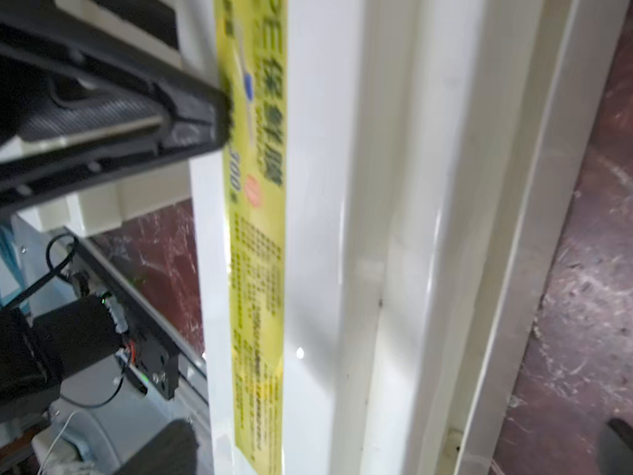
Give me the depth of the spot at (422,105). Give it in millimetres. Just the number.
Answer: 81
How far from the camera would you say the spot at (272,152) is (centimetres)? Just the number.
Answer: 10.4
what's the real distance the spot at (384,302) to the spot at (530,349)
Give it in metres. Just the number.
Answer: 0.098
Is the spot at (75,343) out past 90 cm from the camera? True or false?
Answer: False
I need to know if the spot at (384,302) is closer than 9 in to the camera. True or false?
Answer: True
